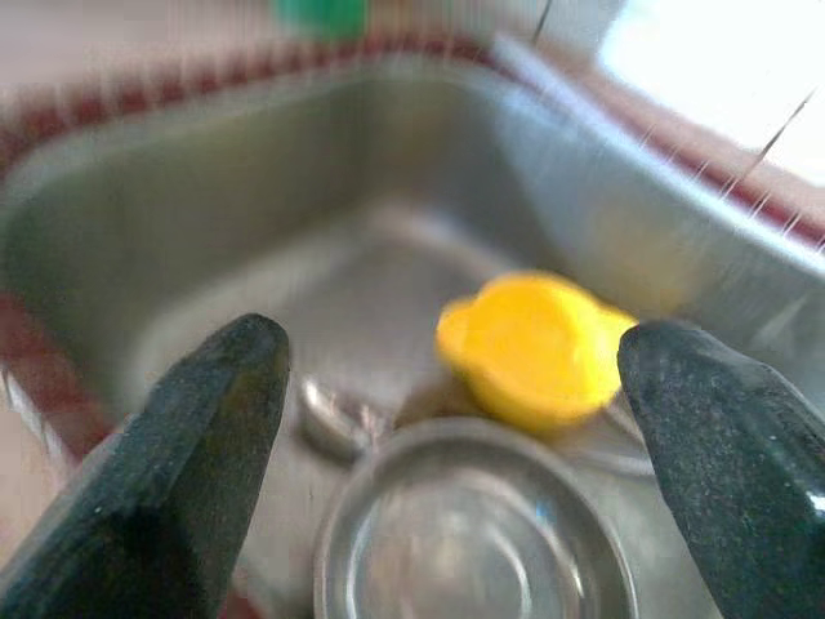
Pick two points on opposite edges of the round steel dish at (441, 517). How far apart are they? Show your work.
Actual size: about 14.6 cm
Edge pixels: (328, 517), (600, 517)
Size in the image = 600 - 328 = 272 px
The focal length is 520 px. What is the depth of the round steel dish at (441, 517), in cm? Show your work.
Depth = focal length * actual size / size in the image = 520 * 14.6 / 272 = 27.9 cm
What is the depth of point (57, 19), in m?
0.26
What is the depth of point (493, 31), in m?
0.37
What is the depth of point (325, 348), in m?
0.35
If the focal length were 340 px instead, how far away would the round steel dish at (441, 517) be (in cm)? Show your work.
Depth = focal length * actual size / size in the image = 340 * 14.6 / 272 = 18.2 cm
